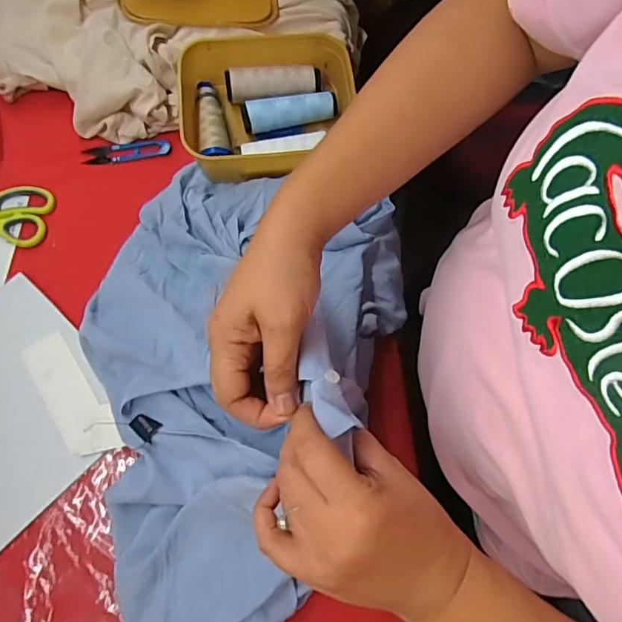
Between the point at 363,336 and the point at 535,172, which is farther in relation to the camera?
the point at 363,336

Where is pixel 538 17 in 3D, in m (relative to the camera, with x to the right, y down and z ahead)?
(0.134, -0.174, 0.277)

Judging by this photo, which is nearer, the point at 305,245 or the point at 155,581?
the point at 305,245

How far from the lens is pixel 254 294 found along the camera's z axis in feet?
1.061

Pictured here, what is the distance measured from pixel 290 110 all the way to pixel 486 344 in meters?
0.389

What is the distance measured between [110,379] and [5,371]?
0.476ft

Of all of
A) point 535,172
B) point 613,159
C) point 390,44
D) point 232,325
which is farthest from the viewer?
point 390,44

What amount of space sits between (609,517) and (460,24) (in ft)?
0.988

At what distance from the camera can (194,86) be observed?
60.5cm

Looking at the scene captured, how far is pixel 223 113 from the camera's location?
59.5 cm

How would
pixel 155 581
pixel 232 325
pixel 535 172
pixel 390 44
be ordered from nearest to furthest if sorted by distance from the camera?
pixel 535 172 < pixel 232 325 < pixel 155 581 < pixel 390 44

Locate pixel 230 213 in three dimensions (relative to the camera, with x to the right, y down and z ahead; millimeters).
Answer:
(-86, -108, 543)

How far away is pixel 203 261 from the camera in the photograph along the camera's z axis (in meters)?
0.540

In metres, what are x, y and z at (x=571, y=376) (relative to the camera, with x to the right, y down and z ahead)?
(0.118, 0.028, 0.225)

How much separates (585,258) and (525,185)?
0.053 m

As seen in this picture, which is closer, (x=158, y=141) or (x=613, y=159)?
(x=613, y=159)

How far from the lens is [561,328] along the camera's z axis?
0.226 metres

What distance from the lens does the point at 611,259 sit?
7.75 inches

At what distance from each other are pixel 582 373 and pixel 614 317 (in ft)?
0.101

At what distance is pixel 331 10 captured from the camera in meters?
0.654

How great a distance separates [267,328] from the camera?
0.322m

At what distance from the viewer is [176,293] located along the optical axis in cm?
55.5

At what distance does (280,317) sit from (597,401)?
18.1 cm
